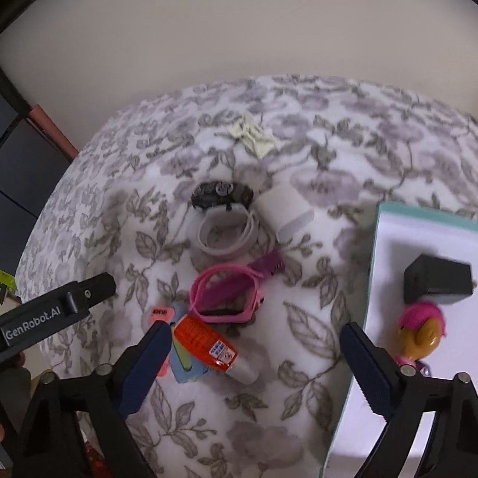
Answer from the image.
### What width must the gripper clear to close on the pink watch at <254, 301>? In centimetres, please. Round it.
Around 6 cm

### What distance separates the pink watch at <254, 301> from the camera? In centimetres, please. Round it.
Around 18 cm

